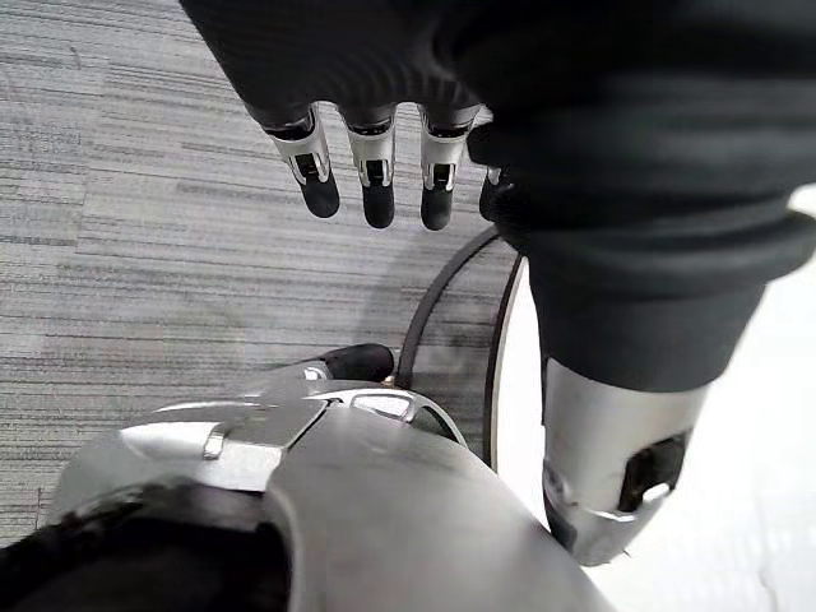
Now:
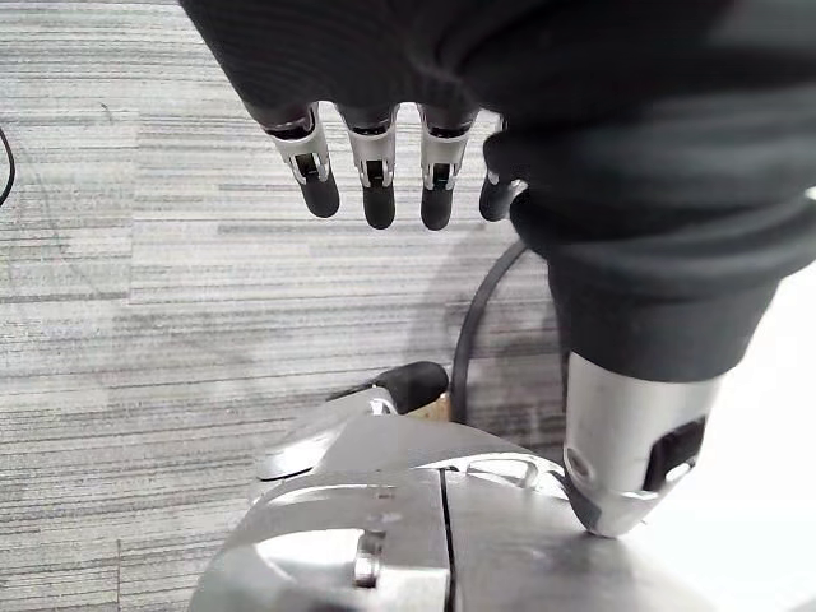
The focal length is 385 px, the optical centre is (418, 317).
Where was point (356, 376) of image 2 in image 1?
[303, 351]
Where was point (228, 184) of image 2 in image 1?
[192, 143]
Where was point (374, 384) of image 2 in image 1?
[317, 359]
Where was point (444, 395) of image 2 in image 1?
[389, 379]
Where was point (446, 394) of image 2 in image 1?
[392, 378]
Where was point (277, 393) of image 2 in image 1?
[219, 358]
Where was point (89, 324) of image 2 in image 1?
[32, 268]
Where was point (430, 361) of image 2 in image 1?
[379, 343]
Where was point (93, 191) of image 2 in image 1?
[51, 134]
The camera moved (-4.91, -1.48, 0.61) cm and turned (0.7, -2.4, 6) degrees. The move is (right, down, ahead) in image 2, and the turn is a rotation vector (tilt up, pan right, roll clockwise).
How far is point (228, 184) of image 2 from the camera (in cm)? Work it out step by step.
In image 1: (192, 143)
Lens distortion: small
Corrected for the turn = (192, 143) rotated by (-0.7, 2.4, -6) degrees = (198, 176)
Disparity in x = 198 - 228 = -30 px
Pixels from centre = 198 - 418 = -220 px
Depth = (focal length * move right - pixels from centre * move ahead) / disparity = (385 * (-4.91) - (-220) * 0.61) / (-30) = (-1890.35 - (-134.2)) / (-30) = -1756.15 / (-30) = 58.5 cm
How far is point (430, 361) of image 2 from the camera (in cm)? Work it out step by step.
In image 1: (379, 343)
Lens distortion: small
Corrected for the turn = (379, 343) rotated by (-0.7, 2.4, -6) degrees = (398, 351)
Disparity in x = 398 - 430 = -32 px
Pixels from centre = 398 - 418 = -20 px
Depth = (focal length * move right - pixels from centre * move ahead) / disparity = (385 * (-4.91) - (-20) * 0.61) / (-32) = (-1890.35 - (-12.2)) / (-32) = -1878.15 / (-32) = 58.7 cm
